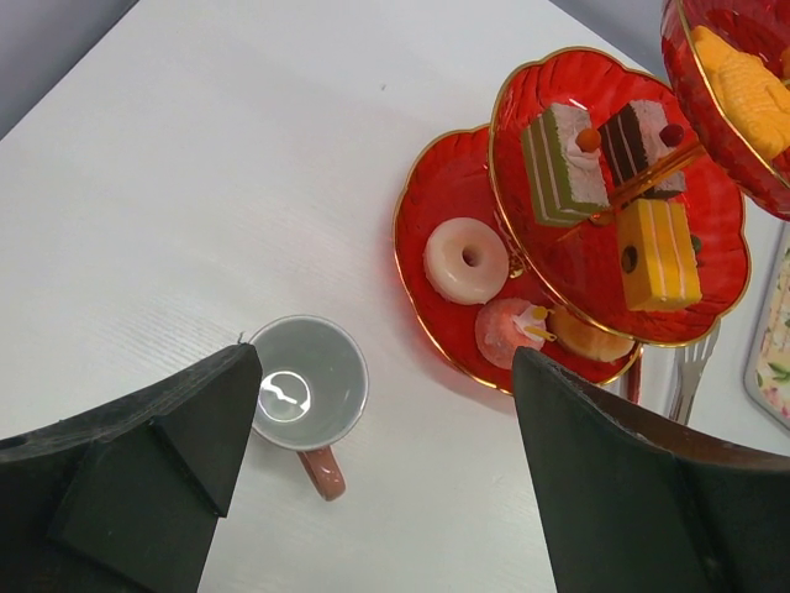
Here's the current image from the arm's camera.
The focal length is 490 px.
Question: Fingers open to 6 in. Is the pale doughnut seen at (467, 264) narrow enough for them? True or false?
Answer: true

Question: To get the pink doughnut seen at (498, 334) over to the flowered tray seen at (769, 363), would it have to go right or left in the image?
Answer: right

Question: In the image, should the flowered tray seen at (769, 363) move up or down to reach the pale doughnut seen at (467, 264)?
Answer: up

